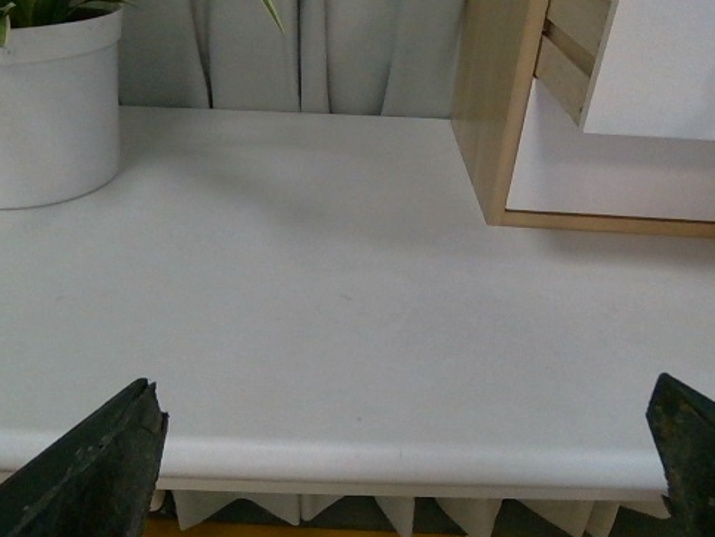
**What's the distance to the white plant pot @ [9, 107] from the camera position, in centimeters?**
40.3 centimeters

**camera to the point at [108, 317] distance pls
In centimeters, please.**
34.7 centimeters

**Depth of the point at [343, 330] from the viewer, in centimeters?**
34.5 centimeters

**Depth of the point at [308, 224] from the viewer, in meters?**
0.457 meters

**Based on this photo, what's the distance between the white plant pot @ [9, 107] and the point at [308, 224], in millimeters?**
225 millimeters

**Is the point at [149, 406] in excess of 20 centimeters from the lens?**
no

